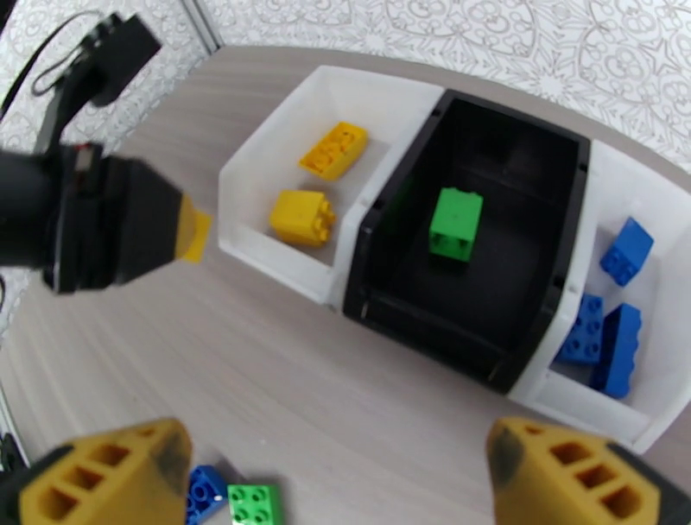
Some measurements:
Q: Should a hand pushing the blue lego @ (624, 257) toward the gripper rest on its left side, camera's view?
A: No.
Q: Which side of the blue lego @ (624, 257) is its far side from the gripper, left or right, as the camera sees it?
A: Right.
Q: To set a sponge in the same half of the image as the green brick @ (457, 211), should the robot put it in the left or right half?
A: Right.
